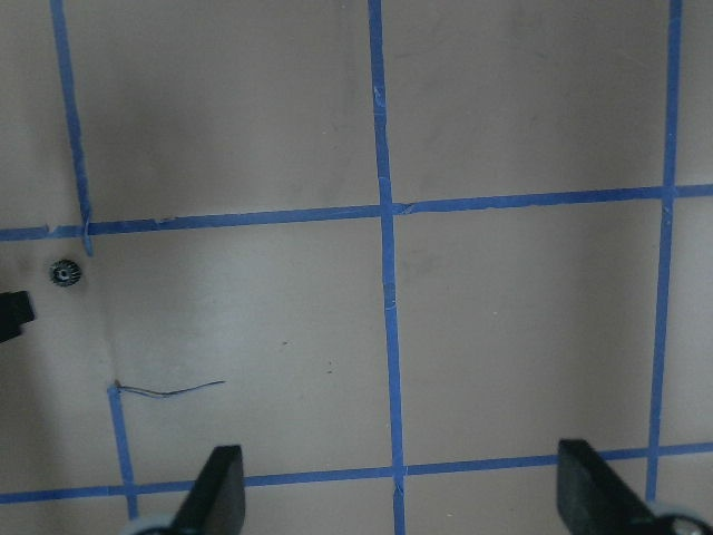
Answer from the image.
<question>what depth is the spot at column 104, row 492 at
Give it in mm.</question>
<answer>Depth: 475 millimetres.</answer>
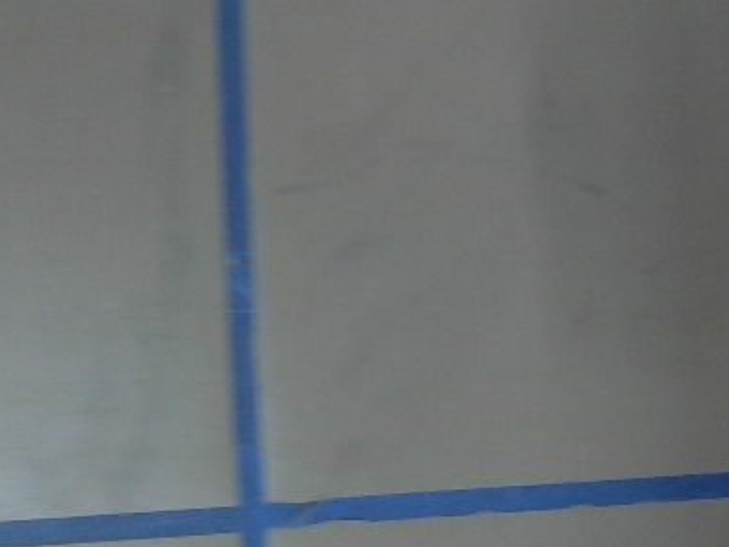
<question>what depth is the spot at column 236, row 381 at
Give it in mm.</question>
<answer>Depth: 328 millimetres.</answer>
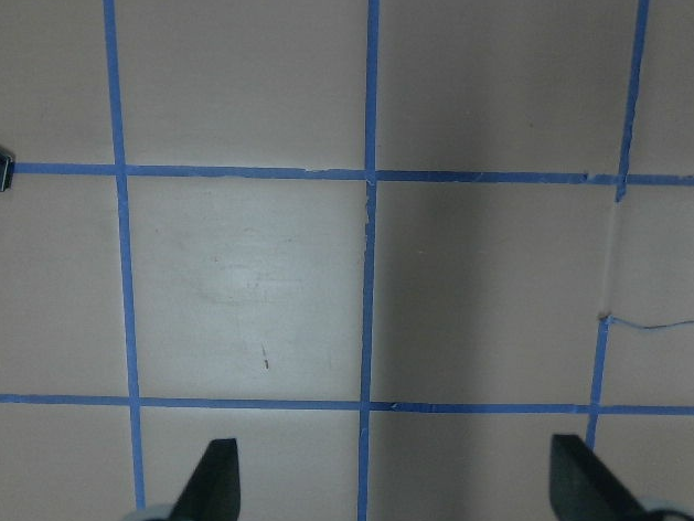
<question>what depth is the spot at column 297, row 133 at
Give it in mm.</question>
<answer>Depth: 485 millimetres.</answer>
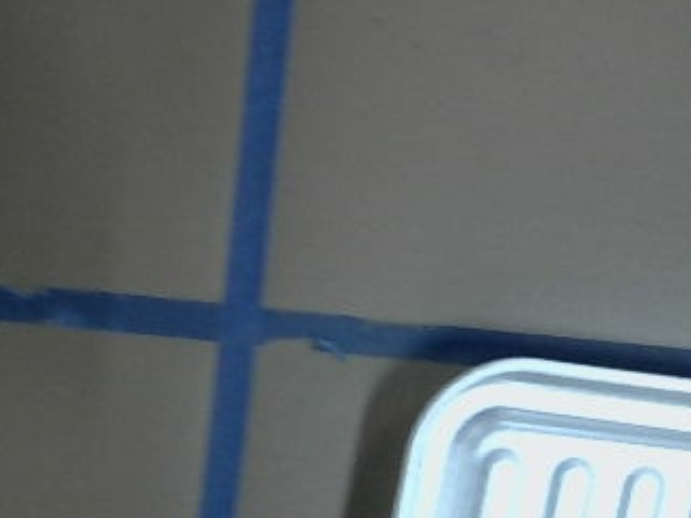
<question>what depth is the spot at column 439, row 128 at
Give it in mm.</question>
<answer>Depth: 255 millimetres.</answer>
